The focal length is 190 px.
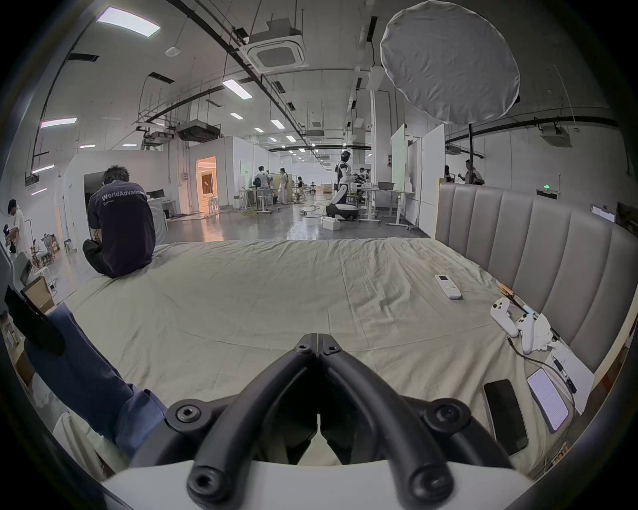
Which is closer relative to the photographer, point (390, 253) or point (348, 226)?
point (390, 253)

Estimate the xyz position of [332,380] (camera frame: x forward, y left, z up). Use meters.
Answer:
(0.075, -0.006, -0.058)

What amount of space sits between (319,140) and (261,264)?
7619mm

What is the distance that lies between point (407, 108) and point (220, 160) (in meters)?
7.221

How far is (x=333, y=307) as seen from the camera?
473 mm

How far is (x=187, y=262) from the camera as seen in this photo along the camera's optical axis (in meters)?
0.771

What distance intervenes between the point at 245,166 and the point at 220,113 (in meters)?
2.574

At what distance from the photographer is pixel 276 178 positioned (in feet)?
21.364

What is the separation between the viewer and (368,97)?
5010 millimetres

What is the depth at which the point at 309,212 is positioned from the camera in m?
5.217

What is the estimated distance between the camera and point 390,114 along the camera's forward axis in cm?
464.3

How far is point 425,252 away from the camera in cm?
82.7

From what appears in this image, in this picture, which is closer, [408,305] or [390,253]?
[408,305]

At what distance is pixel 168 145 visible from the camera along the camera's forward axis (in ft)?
16.476

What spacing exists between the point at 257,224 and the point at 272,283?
3880 millimetres

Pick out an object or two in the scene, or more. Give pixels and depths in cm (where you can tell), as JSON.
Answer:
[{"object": "remote", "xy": [448, 286], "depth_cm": 50.8}, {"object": "person", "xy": [120, 223]}, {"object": "headboard", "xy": [553, 248]}]

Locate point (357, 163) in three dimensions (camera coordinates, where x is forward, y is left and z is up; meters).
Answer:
(6.506, -1.426, 3.488)

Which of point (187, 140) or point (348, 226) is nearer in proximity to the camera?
point (348, 226)
